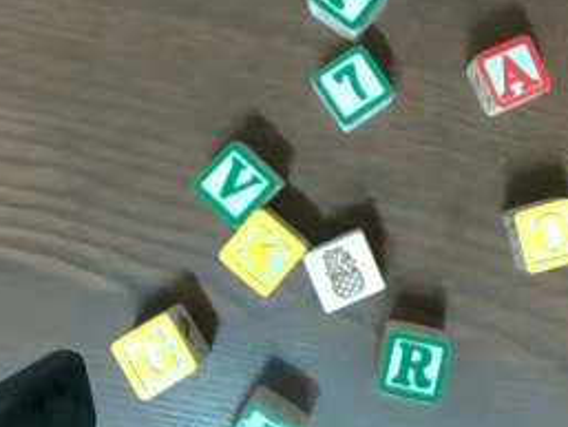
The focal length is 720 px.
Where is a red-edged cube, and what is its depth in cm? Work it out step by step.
Pixel: (509, 76)
Opposite edges: (475, 91), (540, 59)
Size in the image = sqrt((540 - 475)**2 + (91 - 59)**2) = 72 px
True size ~ 3.5 cm
Depth = focal length * true size / size in the image = 720 * 3.5 / 72 = 35.0 cm
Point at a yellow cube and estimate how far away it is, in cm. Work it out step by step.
Pixel: (264, 251)
Opposite edges: (240, 278), (286, 224)
Size in the image = sqrt((286 - 240)**2 + (278 - 224)**2) = 71 px
True size ~ 3.3 cm
Depth = focal length * true size / size in the image = 720 * 3.3 / 71 = 33.5 cm
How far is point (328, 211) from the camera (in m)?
0.369
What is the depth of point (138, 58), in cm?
37.0
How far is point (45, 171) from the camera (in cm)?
36.3
